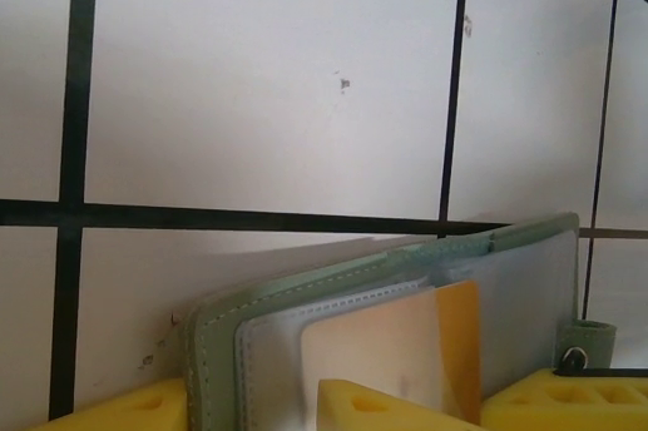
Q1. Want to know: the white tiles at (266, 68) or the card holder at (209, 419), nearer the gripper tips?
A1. the card holder

